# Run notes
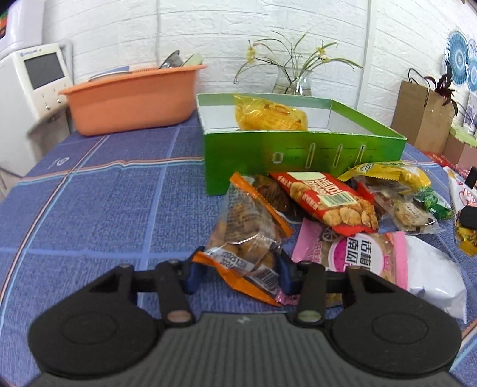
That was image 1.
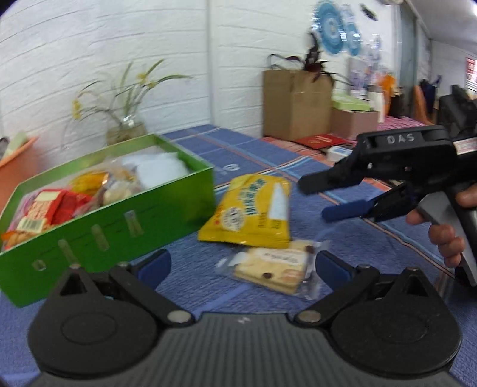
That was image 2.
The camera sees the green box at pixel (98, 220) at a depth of 15 centimeters.
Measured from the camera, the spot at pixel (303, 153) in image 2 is 62 centimeters away.
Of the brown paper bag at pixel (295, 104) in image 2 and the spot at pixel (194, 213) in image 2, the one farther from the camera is the brown paper bag at pixel (295, 104) in image 2.
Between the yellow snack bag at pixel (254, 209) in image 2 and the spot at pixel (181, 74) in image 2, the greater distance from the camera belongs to the spot at pixel (181, 74) in image 2.
